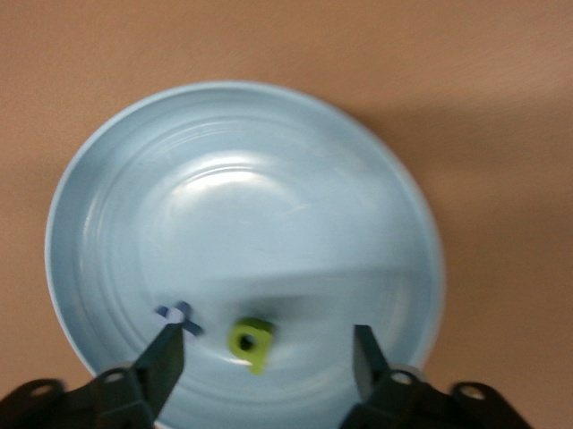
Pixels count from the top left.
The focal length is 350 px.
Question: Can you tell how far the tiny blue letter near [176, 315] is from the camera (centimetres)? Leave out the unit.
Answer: 19.6

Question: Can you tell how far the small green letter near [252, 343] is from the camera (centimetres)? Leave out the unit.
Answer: 20.0

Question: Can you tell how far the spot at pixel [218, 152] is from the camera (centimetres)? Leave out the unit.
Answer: 17.7

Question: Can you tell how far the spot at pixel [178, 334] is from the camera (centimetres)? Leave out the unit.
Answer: 14.9

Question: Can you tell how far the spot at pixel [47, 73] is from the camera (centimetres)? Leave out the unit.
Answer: 18.0

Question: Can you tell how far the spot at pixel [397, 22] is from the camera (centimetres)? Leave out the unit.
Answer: 15.9

